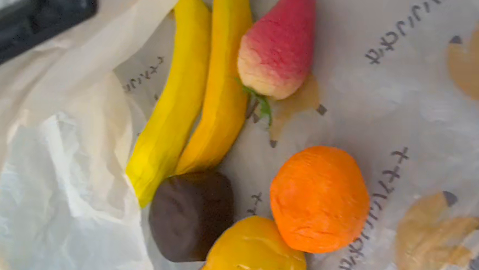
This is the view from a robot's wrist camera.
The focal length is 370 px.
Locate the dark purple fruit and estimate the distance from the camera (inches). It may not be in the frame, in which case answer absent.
(190, 215), 9.8 inches

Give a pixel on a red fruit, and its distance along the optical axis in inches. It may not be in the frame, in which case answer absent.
(279, 47), 9.0 inches

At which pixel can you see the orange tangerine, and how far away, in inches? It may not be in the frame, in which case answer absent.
(319, 198), 8.3 inches

